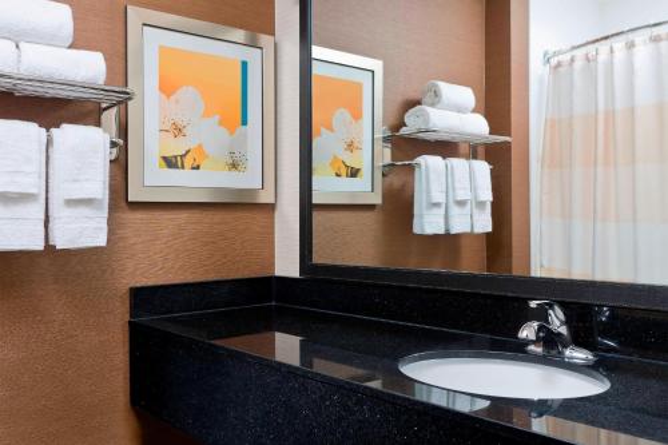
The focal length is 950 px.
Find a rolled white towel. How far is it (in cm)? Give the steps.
Position in the image: (62, 63)
Edge pixels: (20, 56), (106, 70)
Size in the image = √((106 - 20)² + (70 - 56)²) = 87 px
True size ≈ 22.4 cm
Depth = focal length · true size / size in the image = 950 · 22.4 / 87 = 244.6 cm
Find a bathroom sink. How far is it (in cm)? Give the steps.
Position in the image: (504, 376)
Edge pixels: (400, 365), (608, 384)
Size in the image = √((608 - 400)² + (384 - 365)²) = 209 px
True size ≈ 51.2 cm
Depth = focal length · true size / size in the image = 950 · 51.2 / 209 = 232.7 cm
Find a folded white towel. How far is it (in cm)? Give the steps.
Position in the image: (74, 211)
Edge pixels: (55, 128), (84, 246)
Size in the image = √((84 - 55)² + (246 - 128)²) = 122 px
True size ≈ 31.7 cm
Depth = focal length · true size / size in the image = 950 · 31.7 / 122 = 246.8 cm
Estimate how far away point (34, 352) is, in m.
2.60
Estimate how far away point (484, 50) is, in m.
2.53
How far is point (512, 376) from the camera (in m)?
2.33
